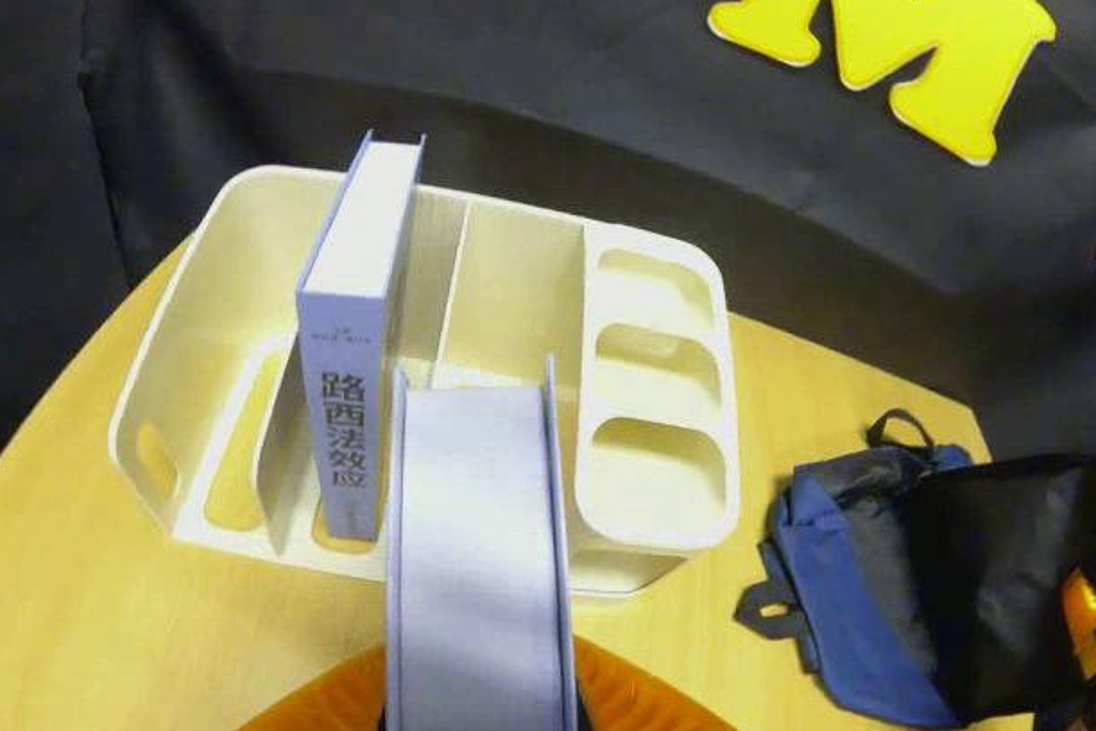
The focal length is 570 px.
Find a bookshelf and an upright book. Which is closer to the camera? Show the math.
Bookshelf: at (196, 350), depth ~ 33.4 cm
Upright book: at (360, 350), depth ~ 22.0 cm
Compare the depths: 22.0 < 33.4
Closer to the camera: upright book
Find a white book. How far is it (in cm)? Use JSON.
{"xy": [480, 653], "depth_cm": 10.7}
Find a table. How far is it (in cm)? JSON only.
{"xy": [106, 638], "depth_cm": 28.7}
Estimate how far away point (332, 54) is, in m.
0.47
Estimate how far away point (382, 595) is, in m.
0.35
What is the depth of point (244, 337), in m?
0.42
